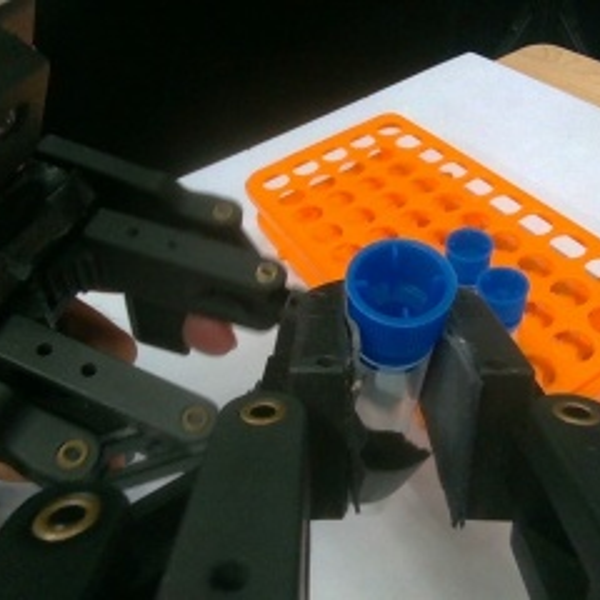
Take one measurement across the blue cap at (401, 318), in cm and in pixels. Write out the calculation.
Actual span ~ 1.8 cm
Endpoints: (401, 241), (401, 368)
Span in pixels = 368 - 241 = 127 px
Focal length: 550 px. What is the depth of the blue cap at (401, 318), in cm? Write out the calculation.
Depth = focal length * actual span / span in pixels = 550 * 1.8 / 127 = 7.8 cm
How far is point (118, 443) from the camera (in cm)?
10.5
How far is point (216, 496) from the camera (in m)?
0.049
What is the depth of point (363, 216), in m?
0.318
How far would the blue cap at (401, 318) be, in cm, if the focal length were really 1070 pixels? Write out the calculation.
Depth = focal length * actual span / span in pixels = 1070 * 1.8 / 127 = 15.2 cm
